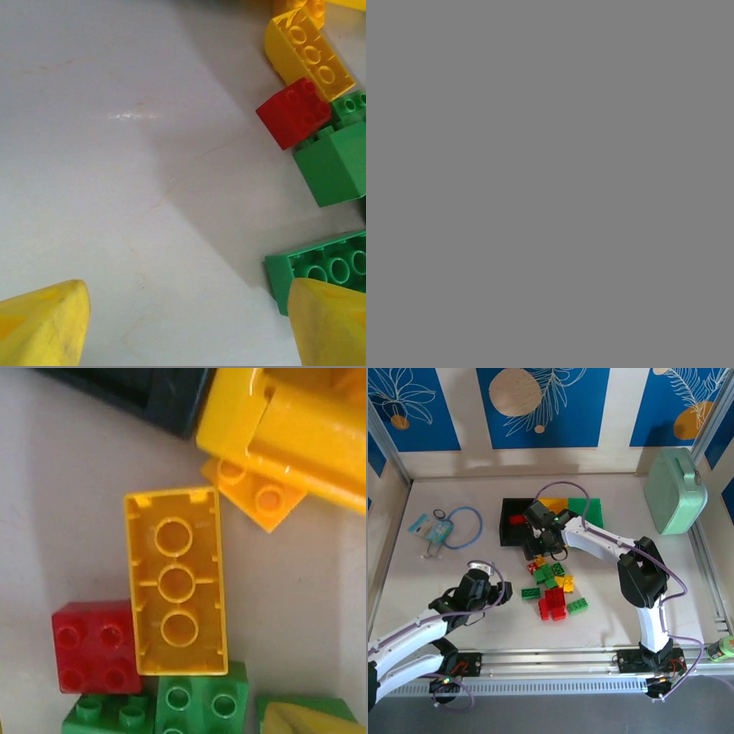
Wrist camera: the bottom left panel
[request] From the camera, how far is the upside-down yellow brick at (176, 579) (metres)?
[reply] 0.150 metres
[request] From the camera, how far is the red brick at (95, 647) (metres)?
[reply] 0.159 metres
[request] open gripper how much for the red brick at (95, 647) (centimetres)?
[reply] 3.0 centimetres
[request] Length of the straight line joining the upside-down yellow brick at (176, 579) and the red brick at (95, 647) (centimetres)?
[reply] 3.9 centimetres
